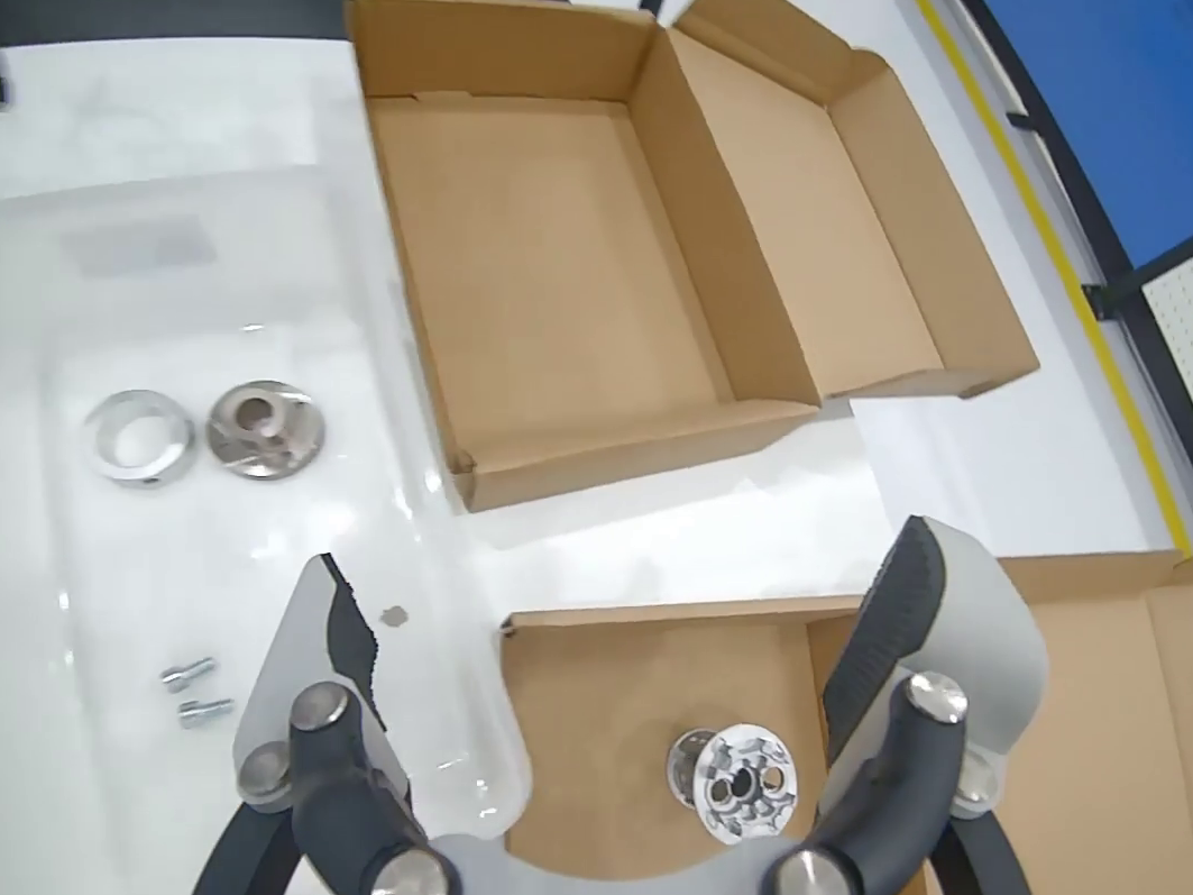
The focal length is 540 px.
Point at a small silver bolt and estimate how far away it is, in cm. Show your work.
Location: (185, 673)
Edge pixels: (164, 685), (214, 660)
Size in pixels = √((214 - 164)² + (685 - 660)²) = 56 px
True size ≈ 2.5 cm
Distance from the camera = focal length · true size / size in pixels = 540 · 2.5 / 56 = 24.1 cm
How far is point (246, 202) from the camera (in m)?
0.328
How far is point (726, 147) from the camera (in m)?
0.369
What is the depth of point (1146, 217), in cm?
139.5
